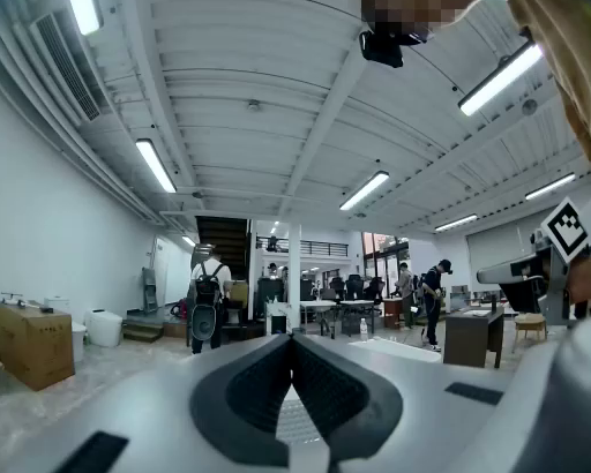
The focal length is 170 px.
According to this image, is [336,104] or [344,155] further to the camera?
[344,155]

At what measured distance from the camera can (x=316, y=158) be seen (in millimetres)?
2419

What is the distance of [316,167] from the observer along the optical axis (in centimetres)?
261.7

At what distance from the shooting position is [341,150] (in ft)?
7.332

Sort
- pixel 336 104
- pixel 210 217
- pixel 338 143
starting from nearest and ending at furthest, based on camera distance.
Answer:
pixel 336 104, pixel 338 143, pixel 210 217

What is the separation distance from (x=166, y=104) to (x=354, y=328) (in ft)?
17.095

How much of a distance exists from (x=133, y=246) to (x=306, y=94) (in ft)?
13.969

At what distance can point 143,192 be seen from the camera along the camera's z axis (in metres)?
2.775

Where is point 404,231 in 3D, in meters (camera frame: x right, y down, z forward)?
(3.296, -0.194, 4.831)

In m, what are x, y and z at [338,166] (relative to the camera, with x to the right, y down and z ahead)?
(0.665, -1.076, 2.567)

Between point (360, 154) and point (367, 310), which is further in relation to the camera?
point (367, 310)

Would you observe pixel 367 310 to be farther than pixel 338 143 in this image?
Yes

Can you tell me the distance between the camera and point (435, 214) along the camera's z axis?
385.9cm

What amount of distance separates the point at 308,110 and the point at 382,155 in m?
1.244

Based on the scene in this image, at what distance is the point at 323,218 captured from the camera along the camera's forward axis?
432.5 cm

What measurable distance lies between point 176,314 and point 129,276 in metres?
1.339

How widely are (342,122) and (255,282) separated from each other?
3.570 m

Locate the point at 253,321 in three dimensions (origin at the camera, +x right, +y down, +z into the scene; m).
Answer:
(-0.883, 1.791, 3.351)

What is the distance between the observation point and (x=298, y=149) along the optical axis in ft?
7.392

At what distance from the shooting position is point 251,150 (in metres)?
2.237

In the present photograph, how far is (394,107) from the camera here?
1529mm

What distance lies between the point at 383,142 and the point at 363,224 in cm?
280.2

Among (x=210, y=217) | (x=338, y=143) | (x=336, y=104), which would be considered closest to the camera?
(x=336, y=104)
